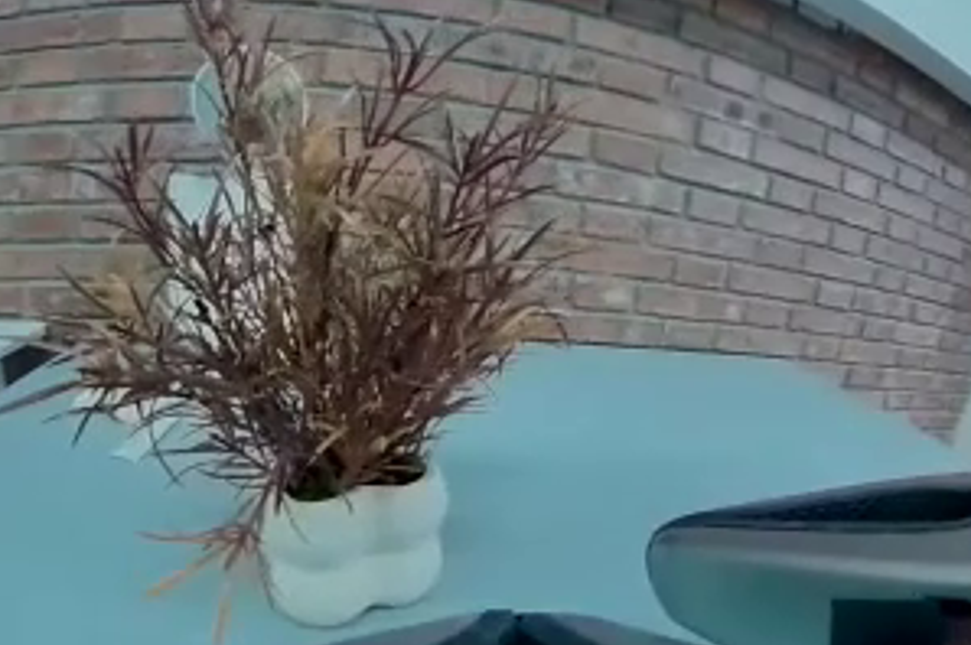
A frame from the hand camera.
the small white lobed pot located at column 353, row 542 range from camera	21.3cm.
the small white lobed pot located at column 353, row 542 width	9.0cm.
